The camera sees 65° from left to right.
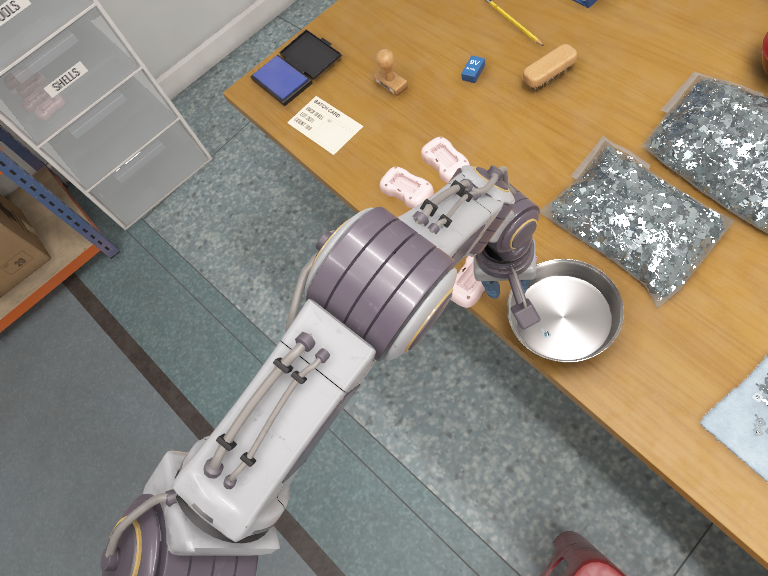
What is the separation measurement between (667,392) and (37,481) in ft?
5.610

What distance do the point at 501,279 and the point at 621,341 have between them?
0.699ft

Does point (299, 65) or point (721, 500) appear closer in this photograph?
point (721, 500)

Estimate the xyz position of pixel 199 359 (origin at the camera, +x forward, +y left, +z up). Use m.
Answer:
(1.795, 0.548, -0.212)

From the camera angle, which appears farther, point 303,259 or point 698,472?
point 303,259

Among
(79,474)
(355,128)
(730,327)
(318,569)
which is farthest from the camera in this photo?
(79,474)

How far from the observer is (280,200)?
1993 mm

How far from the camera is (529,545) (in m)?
1.406

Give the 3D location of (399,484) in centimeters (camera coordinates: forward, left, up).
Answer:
(152.4, -3.9, -49.6)

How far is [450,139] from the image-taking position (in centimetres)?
102.0

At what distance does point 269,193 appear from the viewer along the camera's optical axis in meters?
2.015

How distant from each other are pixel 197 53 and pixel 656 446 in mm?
2127

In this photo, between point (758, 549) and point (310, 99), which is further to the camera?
point (310, 99)

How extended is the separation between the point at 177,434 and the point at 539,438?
39.02 inches

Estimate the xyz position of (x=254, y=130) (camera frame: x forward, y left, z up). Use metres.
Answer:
(2.153, 0.461, 0.561)

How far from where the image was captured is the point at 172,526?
41.0cm

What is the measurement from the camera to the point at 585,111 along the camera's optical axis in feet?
3.245

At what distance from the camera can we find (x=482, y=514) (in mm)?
1455

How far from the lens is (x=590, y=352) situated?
0.805 m

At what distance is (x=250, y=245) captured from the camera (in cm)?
193.8

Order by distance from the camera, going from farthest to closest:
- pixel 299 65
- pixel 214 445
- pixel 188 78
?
pixel 188 78, pixel 299 65, pixel 214 445

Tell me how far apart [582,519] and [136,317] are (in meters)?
1.412

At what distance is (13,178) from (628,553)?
5.935 feet
